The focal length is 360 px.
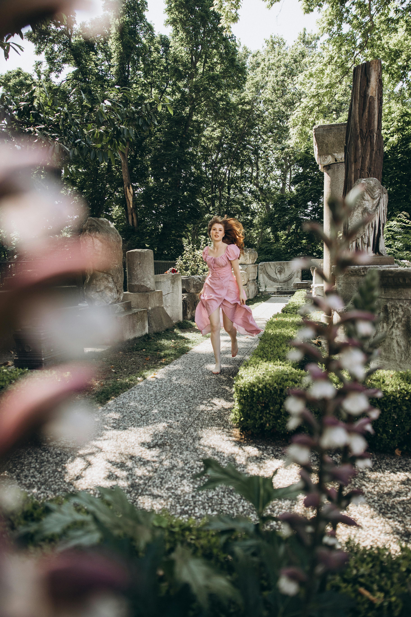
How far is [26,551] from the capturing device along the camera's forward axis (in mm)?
1159

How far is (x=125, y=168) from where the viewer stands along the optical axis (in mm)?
18719

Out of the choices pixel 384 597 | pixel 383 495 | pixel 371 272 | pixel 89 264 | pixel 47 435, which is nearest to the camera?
pixel 371 272

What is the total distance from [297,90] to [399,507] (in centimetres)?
2803

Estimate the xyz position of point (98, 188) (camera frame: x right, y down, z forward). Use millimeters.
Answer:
(-6147, -6870, 20656)

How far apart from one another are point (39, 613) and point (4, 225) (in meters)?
3.50

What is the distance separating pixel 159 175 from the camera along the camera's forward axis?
19.6 m

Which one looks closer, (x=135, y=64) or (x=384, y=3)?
(x=384, y=3)

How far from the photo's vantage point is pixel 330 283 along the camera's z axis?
896 millimetres

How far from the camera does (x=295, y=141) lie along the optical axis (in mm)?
14227

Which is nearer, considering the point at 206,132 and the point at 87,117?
the point at 87,117

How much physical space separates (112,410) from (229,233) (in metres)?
2.93

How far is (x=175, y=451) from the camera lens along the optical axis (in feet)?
9.60

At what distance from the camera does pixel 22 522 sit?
1.37 m

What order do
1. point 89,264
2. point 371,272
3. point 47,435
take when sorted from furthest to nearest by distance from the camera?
1. point 89,264
2. point 47,435
3. point 371,272

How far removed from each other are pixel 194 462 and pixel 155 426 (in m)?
0.75

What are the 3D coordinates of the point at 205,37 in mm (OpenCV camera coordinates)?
(14, -13723, 18234)

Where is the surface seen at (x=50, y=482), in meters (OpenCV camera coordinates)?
(-1.08, 1.21, 2.50)

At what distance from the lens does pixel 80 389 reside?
4.41m

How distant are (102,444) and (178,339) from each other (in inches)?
183

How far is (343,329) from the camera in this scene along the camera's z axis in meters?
4.79

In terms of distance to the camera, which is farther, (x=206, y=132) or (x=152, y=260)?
(x=206, y=132)

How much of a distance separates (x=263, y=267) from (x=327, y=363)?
62.7ft
